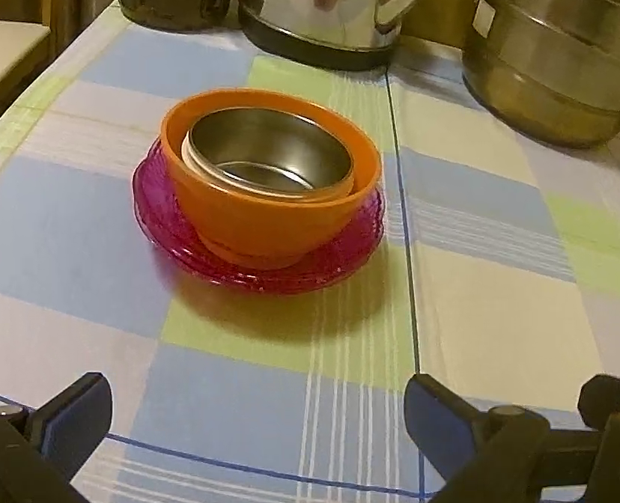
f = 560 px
<question>Estimate the distance from the camera to the steel bowl at pixel (269, 153).
A: 166mm
B: 105mm
C: 263mm
D: 417mm</question>
<answer>D: 417mm</answer>
<question>Estimate the distance from the camera to the steamer pot at pixel (573, 28).
A: 563mm
B: 183mm
C: 321mm</question>
<answer>A: 563mm</answer>
<question>Estimate the distance from the camera to pixel (514, 422).
A: 192mm
B: 96mm
C: 386mm</question>
<answer>B: 96mm</answer>
<question>Estimate the distance from the camera to the checked tablecloth at pixel (34, 251).
A: 104mm
B: 196mm
C: 369mm</question>
<answer>C: 369mm</answer>
<question>Estimate the distance from the camera to the orange bowl at pixel (274, 214).
A: 1145mm
B: 324mm
C: 609mm</question>
<answer>B: 324mm</answer>
<question>Estimate the distance from the camera to pixel (183, 116).
A: 183mm
B: 777mm
C: 377mm</question>
<answer>C: 377mm</answer>
